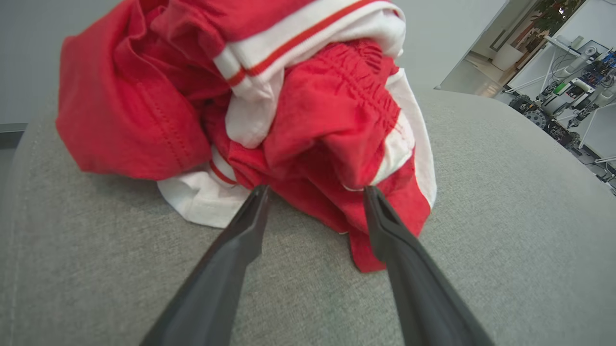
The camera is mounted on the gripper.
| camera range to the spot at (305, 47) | 0.091 metres |
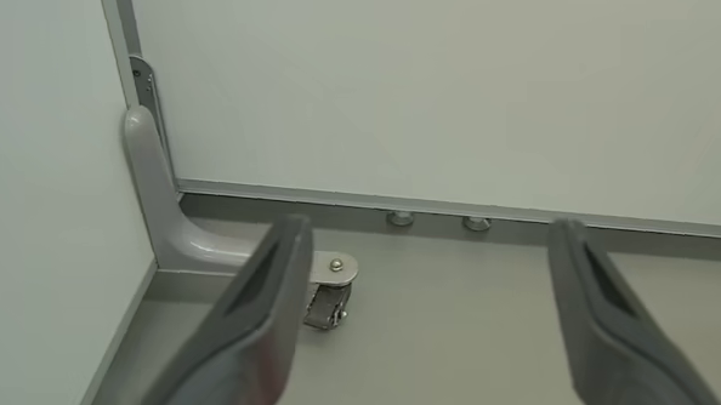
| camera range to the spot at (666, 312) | 0.706 metres |
